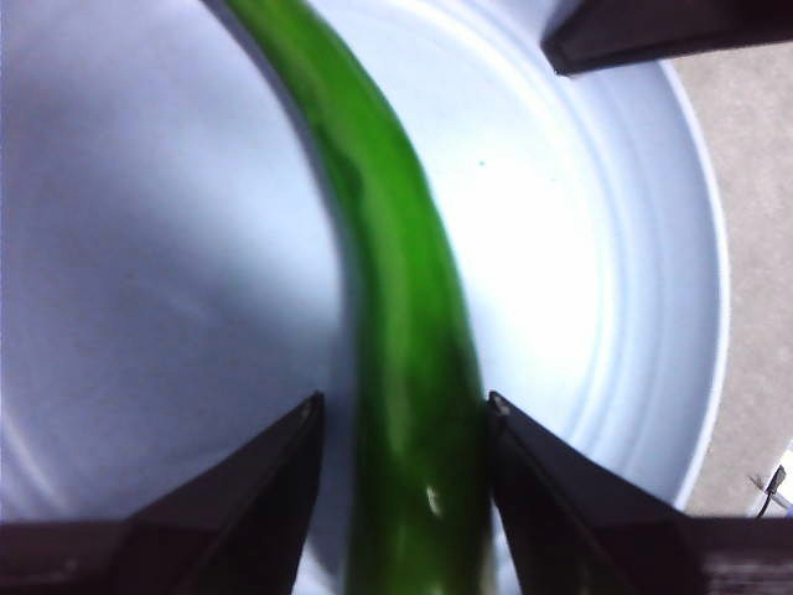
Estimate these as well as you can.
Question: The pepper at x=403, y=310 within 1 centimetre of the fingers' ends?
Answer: no

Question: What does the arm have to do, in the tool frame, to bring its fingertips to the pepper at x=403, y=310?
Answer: left by 0.1 cm, up by 2.1 cm, forward by 1.3 cm

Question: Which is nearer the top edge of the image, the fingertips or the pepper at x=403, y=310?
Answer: the pepper at x=403, y=310

